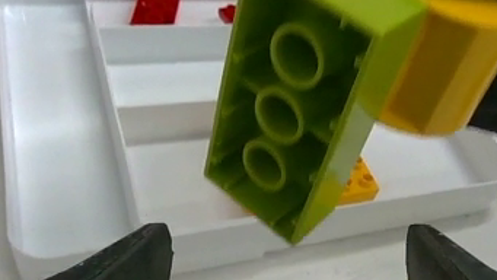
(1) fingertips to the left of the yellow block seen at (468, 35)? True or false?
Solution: True
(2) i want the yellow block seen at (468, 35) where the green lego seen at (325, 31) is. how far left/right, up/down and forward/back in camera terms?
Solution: Left: 1.2 in; up: 0.0 in; back: 0.1 in
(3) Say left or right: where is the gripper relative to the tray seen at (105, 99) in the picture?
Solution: Right
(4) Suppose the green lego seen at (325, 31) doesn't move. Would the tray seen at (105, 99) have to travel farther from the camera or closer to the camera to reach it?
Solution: Closer
